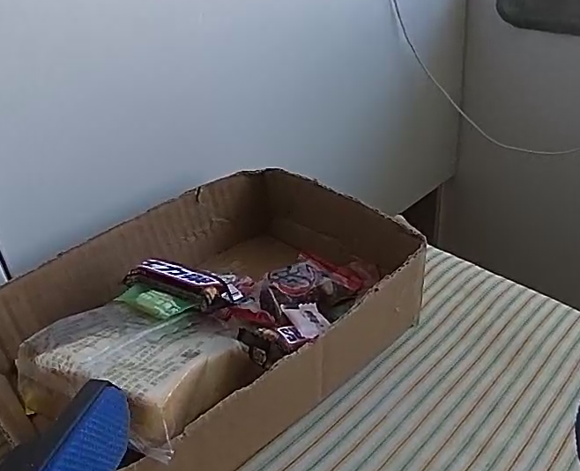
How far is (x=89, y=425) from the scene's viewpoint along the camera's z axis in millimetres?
94

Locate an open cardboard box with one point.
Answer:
[345, 312]

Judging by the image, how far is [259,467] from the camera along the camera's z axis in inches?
10.61

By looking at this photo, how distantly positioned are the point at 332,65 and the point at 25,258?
0.340m

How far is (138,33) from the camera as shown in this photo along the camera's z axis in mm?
362

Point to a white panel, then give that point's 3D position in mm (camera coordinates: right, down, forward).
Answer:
(185,11), at (-82, -169, 382)

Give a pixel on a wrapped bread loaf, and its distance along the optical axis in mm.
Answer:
(142, 361), 240 mm

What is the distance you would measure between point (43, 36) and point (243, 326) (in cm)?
22.5

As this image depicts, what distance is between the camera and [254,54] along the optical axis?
0.447m

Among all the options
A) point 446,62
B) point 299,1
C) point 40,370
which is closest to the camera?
point 40,370

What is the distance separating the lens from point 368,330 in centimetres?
30.4

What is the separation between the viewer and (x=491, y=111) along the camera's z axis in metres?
0.695

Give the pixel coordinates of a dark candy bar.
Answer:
(175, 281)

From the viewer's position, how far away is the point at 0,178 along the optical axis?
0.325 meters

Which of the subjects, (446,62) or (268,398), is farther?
(446,62)

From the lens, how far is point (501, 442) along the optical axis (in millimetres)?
266

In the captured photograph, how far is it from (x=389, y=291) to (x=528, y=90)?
0.476 metres

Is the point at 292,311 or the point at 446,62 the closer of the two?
the point at 292,311

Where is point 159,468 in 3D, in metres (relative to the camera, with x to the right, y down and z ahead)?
(-0.059, 0.101, 0.216)

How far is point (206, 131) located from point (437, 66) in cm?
35.8

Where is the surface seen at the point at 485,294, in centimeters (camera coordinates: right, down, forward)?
(13.8, 4.2, 36.7)
